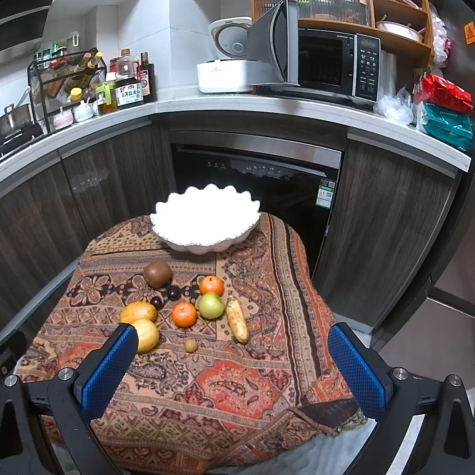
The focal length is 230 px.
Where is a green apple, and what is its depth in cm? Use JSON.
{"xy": [211, 307], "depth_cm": 40.0}
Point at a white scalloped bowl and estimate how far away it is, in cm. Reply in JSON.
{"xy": [224, 216], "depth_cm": 64.8}
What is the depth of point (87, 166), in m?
0.551
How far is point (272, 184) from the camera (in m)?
0.669
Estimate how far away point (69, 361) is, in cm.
33.1
